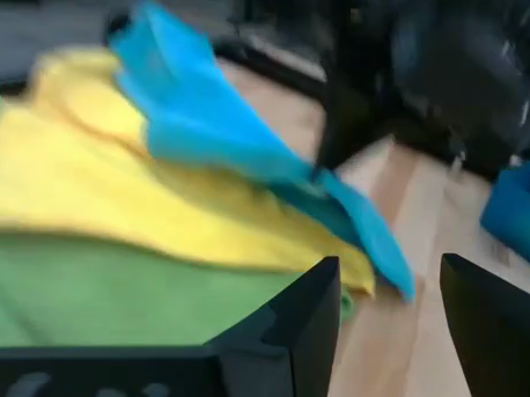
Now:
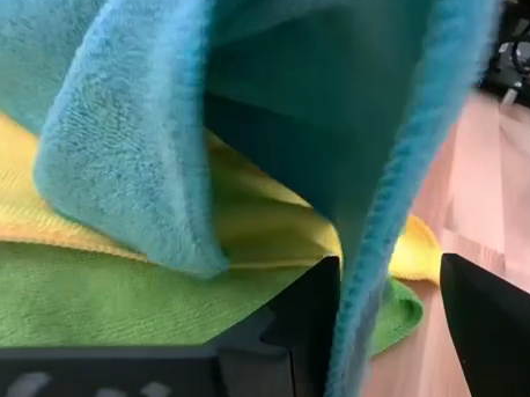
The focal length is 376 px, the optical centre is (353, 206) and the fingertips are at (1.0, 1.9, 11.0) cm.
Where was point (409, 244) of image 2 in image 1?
[351, 263]
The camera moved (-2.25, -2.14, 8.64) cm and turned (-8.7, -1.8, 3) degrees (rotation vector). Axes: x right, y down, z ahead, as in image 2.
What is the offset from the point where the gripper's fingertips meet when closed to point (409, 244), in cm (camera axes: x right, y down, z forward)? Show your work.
In image 1: (351, 263)
Lens distortion: small
With the camera's turn undone = (351, 263) rotated by (8.7, 1.8, -3) degrees = (364, 205)
Shift in x = 364 − 409 = -45 px
Pixels from centre = 364 − 353 = 11 px
Depth = (focal length × move right − pixels from centre × move ahead) ÷ shift = (376 × (-2.25) − 11 × 8.64) ÷ (-45) = (-846 − 95.04) ÷ (-45) = -941.04 ÷ (-45) = 20.9 cm
Right of the camera = (x − centre x) × depth ÷ focal length = (409 − 353) × 20.9 ÷ 376 = 3.1 cm
Down from the camera = (y − centre y) × depth ÷ focal length = (244 − 206) × 20.9 ÷ 376 = 2.1 cm
From the fingertips = (right, down, depth) − fingertips = (3.1, 2.1, 20.9) − (1.0, 1.9, 11.0) = (2.1, 0.2, 9.9) cm
Between the fingers? no
